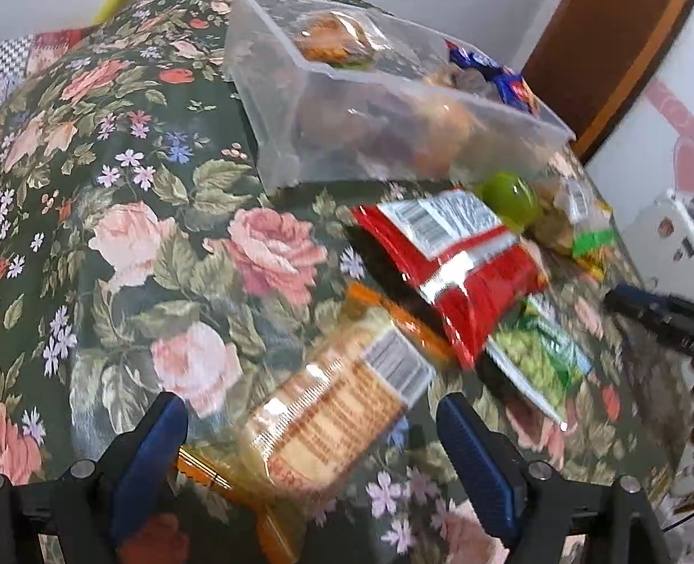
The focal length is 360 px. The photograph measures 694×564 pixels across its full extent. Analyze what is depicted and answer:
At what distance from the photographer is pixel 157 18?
33.8 cm

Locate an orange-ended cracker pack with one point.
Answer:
(330, 407)

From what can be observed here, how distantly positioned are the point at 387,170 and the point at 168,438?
185mm

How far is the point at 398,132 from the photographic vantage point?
17.9 centimetres

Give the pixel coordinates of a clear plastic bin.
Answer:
(312, 119)

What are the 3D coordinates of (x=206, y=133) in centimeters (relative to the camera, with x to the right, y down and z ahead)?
(-8.4, -9.3, 19.2)

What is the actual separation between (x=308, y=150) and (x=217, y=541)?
6.78 inches

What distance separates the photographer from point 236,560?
85 mm

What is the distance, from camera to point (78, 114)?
17.0cm

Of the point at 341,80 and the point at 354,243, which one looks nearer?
the point at 341,80

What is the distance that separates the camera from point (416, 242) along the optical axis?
0.160 m

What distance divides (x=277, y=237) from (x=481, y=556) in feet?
0.564

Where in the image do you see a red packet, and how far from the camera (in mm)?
[456,263], 157 mm

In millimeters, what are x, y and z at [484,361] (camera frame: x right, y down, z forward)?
(69, 38, 164)

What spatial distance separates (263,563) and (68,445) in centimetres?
7.9

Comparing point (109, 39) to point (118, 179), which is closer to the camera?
point (118, 179)

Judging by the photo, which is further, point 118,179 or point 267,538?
point 118,179

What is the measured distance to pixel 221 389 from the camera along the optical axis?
4.62 inches

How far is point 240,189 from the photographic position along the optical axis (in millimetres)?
179

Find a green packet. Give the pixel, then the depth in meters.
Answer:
[537, 355], 0.147 meters

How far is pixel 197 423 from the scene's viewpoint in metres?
0.107

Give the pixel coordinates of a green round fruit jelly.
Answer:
(508, 200)
